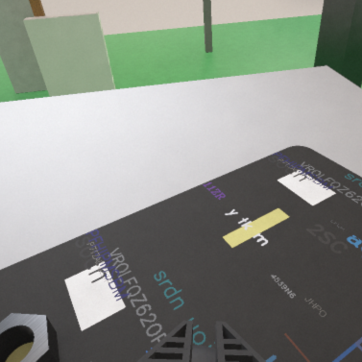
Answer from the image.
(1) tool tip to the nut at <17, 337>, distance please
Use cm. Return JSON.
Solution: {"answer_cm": 13.9}
